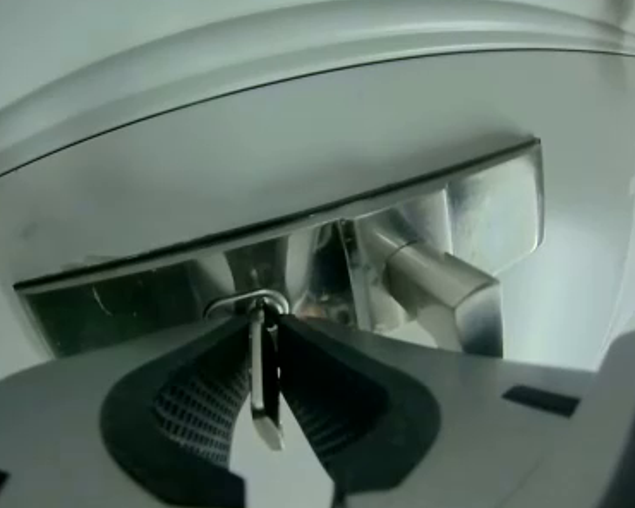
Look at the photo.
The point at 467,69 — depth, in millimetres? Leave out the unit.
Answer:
121
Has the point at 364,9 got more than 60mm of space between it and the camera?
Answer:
yes
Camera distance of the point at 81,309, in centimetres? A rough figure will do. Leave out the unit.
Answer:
10
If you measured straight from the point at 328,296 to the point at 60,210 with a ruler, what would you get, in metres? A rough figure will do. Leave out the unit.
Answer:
0.14
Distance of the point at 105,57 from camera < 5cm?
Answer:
no
